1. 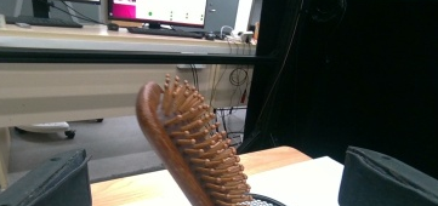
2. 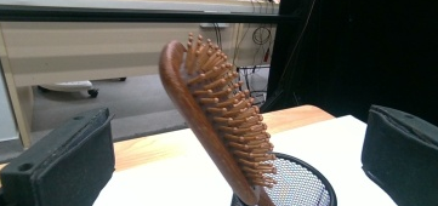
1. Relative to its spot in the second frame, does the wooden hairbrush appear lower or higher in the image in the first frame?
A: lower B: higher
A
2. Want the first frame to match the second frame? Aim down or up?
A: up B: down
B
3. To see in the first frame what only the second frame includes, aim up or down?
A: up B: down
B
